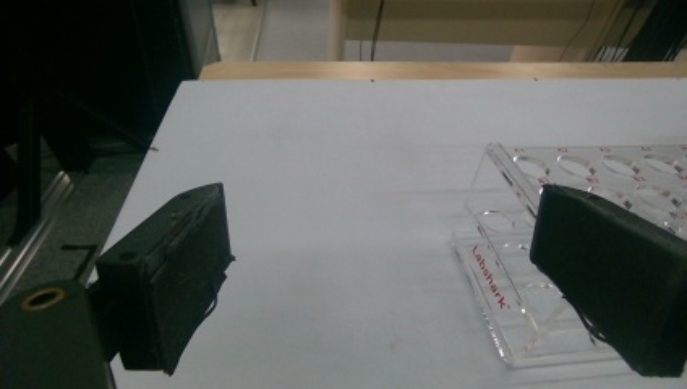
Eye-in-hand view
is the spot at pixel column 530, row 367 closer than 28 centimetres to the camera
Format: JSON -> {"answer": true}
is the spot at pixel column 631, row 166 closer than 40 centimetres to the camera
Format: JSON -> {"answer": true}
is the spot at pixel column 592, row 371 closer than 10 centimetres to the camera
Format: JSON -> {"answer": false}
is the spot at pixel column 527, row 135 closer than 20 centimetres to the camera
Format: JSON -> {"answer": false}
